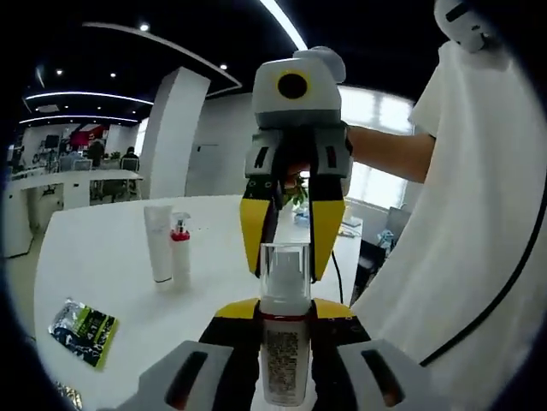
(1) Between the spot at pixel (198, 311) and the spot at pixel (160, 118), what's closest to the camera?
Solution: The spot at pixel (198, 311) is the nearer one.
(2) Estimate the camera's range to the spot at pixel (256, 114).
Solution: The camera is 13.8 centimetres from the spot at pixel (256, 114).
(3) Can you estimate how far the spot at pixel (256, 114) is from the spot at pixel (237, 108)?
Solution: About 349.4 centimetres apart.
